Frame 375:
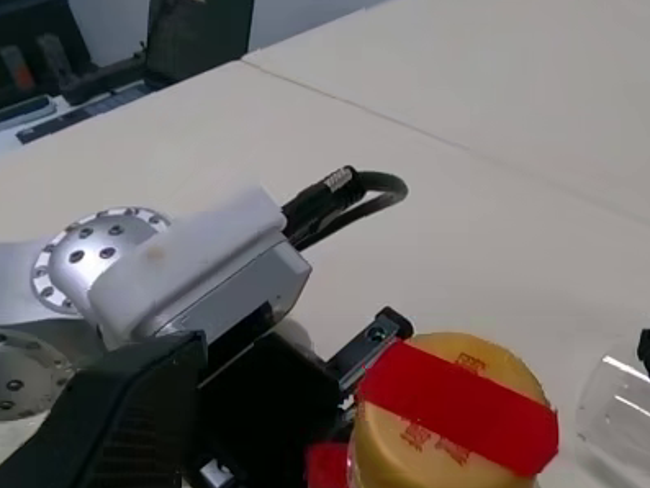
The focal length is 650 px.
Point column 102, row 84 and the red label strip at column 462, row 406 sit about 119.6 centimeters from each other.
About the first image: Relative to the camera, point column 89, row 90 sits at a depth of 116.3 centimeters.
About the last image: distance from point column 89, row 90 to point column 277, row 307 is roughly 111.7 centimeters
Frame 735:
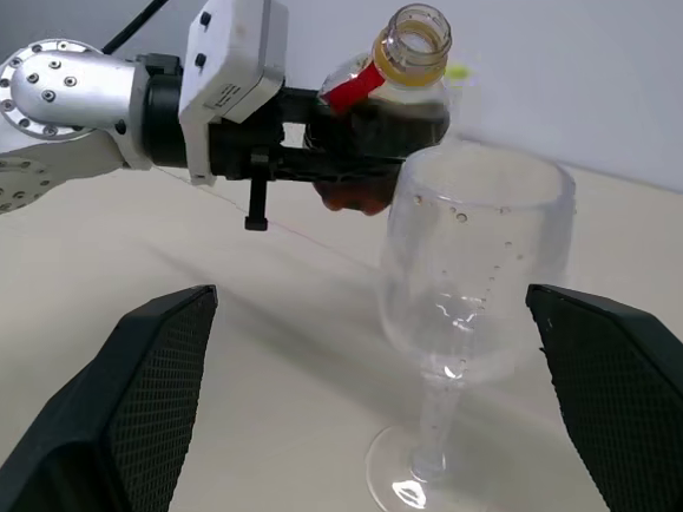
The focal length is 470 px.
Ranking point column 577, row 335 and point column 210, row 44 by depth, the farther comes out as point column 210, row 44.
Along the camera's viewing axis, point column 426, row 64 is 20.5 centimeters out.
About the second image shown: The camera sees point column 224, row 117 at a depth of 22.1 centimeters.
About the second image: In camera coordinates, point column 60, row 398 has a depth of 5.9 centimeters.
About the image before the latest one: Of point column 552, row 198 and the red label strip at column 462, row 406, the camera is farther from point column 552, row 198.
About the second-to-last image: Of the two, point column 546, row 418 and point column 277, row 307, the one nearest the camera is point column 546, row 418.
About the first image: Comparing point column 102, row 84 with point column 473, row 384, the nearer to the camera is point column 473, row 384.
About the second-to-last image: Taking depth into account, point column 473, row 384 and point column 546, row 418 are 1.2 centimeters apart.
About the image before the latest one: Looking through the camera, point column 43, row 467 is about 6.2 centimeters away.
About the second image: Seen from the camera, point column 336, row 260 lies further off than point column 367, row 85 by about 22.1 centimeters.
